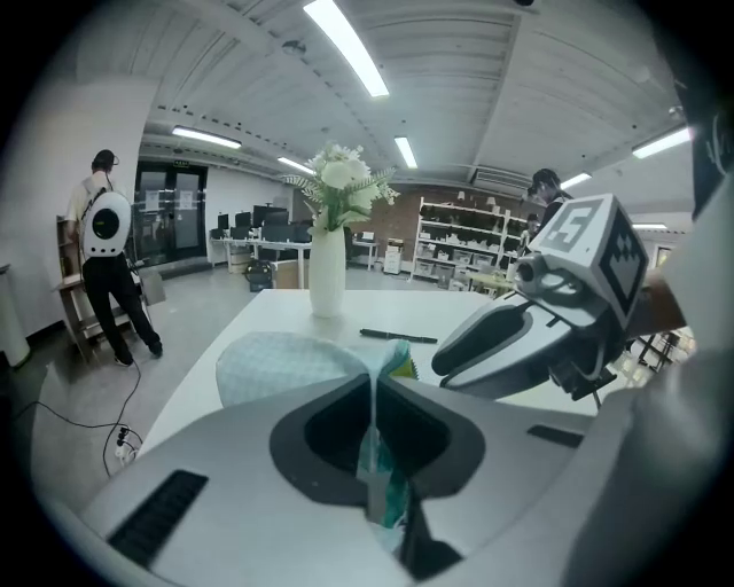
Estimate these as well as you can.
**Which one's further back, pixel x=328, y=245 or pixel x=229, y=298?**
pixel x=229, y=298

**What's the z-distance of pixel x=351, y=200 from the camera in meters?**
0.28 m from the camera.

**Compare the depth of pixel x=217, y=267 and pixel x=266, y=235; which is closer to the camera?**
Going with pixel x=266, y=235.

